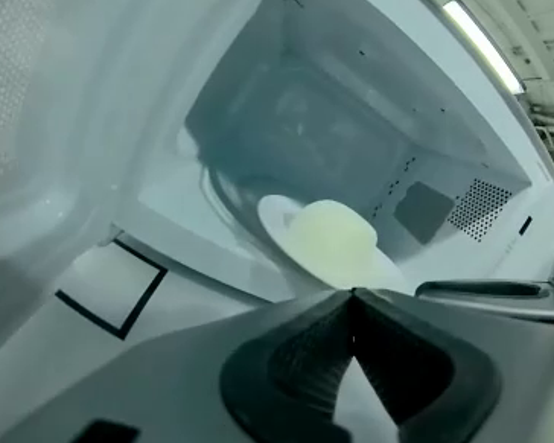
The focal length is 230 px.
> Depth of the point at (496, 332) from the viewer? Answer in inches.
Roughly 1.9 in.
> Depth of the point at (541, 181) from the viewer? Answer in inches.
Roughly 5.3 in.
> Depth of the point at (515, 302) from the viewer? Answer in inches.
Roughly 3.3 in.
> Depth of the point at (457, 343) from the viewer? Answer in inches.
Roughly 2.0 in.
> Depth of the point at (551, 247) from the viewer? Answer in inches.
Roughly 5.3 in.
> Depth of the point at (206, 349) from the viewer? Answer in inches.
Roughly 2.8 in.
